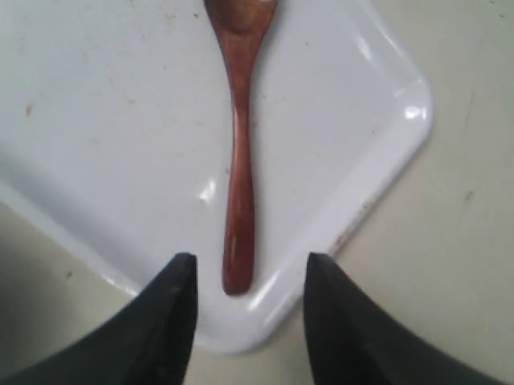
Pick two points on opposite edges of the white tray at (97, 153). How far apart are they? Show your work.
Real size ≈ 14.6 cm
Opposite edges: (216, 45), (216, 351)
Apparent size = 351 - 45 = 306 px
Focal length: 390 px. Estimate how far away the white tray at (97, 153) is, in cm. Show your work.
Depth = focal length · real size / apparent size = 390 · 14.6 / 306 = 18.6 cm
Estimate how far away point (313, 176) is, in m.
0.212
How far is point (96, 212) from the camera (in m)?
0.174
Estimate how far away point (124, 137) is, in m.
0.177
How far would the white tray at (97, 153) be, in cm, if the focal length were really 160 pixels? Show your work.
Depth = focal length · real size / apparent size = 160 · 14.6 / 306 = 7.6 cm
